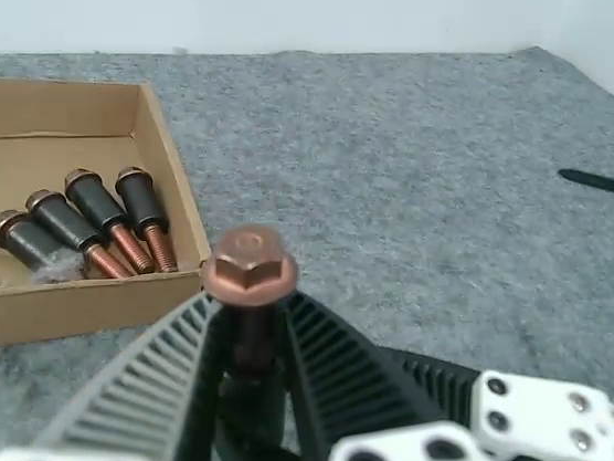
Q: The surface at <202, 326> is how far from the camera (inches)? Tell me briefly.
A: The surface at <202, 326> appears at a camera distance of 4.2 inches.
Q: what depth is the surface at <307, 342> at
[inches] Tell me briefly.
A: The z-distance from the camera to the surface at <307, 342> is 4.2 inches.
Q: How much farther from the camera is the surface at <275, 315> than the surface at <362, 388> (inches)? Tell me briefly.
A: The extra depth of the surface at <275, 315> over the surface at <362, 388> is 1.1 inches.
Q: Tell me how far into the scene the surface at <241, 436> sits, measured from the camera. [inches] Tell me briefly.
A: From the viewpoint of this photo, the surface at <241, 436> is 5.3 inches away.
Q: How far does the surface at <170, 328> lie from the point of view of this shot (inches)? Tell me briefly.
A: In camera coordinates, the surface at <170, 328> has a depth of 4.2 inches.
Q: please estimate depth for the surface at <271, 393>
[inches] Tell me briefly.
A: Seen from the camera, the surface at <271, 393> lies at a depth of 5.1 inches.
